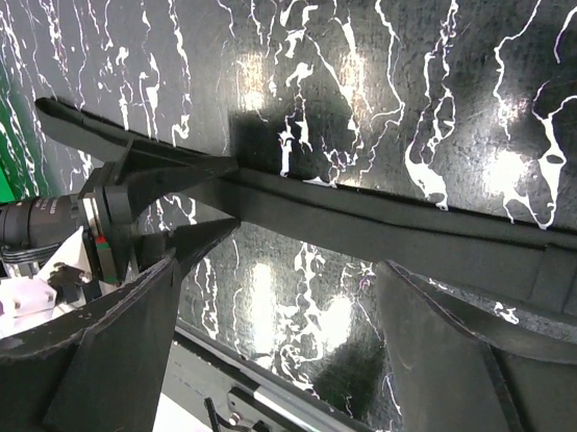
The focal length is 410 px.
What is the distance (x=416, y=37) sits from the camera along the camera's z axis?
0.214 meters

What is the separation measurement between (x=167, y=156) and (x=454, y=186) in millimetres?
197

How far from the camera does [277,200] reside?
0.311 meters

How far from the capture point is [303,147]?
0.282m

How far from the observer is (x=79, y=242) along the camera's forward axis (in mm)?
227

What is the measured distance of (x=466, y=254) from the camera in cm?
24.2

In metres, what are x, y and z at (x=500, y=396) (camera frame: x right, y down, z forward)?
(0.034, 0.029, 0.066)

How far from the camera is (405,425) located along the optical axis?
4.63 inches

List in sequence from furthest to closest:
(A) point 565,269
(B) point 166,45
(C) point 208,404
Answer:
1. (C) point 208,404
2. (B) point 166,45
3. (A) point 565,269

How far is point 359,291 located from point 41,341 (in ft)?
0.815

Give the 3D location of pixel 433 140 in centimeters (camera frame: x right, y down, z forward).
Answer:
(8.1, -4.3, 22.9)

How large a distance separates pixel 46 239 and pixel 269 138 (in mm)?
160

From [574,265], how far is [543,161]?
5.6cm

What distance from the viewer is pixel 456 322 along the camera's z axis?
0.089 meters

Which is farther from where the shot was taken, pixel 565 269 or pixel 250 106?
pixel 250 106

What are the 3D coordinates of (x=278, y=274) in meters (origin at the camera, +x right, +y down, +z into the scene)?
(-0.008, 0.049, 0.344)

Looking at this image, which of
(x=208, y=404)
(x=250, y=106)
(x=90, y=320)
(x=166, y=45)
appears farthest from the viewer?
(x=208, y=404)

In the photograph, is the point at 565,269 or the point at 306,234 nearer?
the point at 565,269

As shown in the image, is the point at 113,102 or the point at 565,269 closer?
the point at 565,269

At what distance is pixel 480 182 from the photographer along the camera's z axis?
0.222 metres

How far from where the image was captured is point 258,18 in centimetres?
26.4

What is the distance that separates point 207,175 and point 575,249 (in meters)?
0.225

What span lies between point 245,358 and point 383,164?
26.9 cm
